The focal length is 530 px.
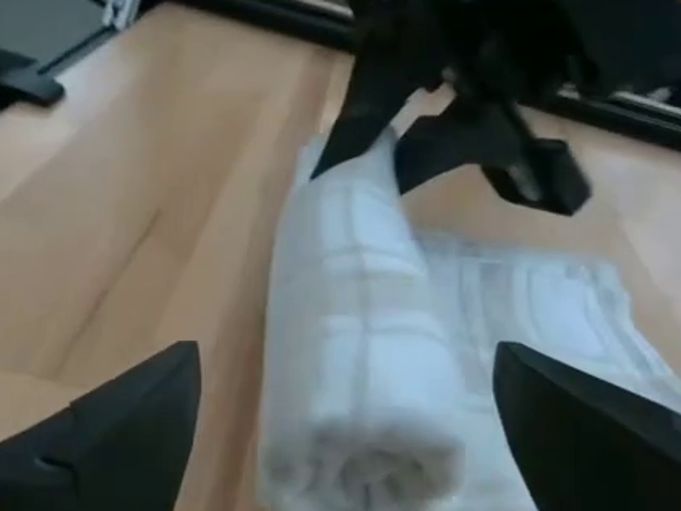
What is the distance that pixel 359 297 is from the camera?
0.16 m

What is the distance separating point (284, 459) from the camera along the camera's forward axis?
0.451 feet

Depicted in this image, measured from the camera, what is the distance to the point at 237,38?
50.6 centimetres

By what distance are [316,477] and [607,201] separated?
382 mm

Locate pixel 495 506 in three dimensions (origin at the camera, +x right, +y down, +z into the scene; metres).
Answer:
(0.055, 0.090, 0.191)

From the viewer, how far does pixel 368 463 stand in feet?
0.46

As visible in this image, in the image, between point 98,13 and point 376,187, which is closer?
point 376,187

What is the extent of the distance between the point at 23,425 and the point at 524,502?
178mm

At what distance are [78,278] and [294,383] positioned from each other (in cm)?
12.7

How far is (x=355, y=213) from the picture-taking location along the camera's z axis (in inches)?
7.71

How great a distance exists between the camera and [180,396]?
9.0 cm

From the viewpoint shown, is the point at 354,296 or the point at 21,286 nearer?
the point at 354,296

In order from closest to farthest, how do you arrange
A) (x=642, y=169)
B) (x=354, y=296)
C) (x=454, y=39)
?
(x=354, y=296) < (x=454, y=39) < (x=642, y=169)

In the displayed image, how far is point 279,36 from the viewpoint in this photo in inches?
21.28

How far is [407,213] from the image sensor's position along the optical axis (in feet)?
1.11

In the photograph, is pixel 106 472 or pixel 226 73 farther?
pixel 226 73

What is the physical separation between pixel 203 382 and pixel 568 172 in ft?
0.64

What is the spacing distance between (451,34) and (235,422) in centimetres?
17.8

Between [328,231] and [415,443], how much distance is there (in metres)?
0.08

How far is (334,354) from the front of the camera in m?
0.15

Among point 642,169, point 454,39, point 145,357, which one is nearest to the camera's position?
point 145,357

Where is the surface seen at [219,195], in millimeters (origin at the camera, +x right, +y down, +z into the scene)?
(-69, -34, 296)

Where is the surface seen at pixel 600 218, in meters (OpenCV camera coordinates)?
(0.193, -0.027, 0.411)
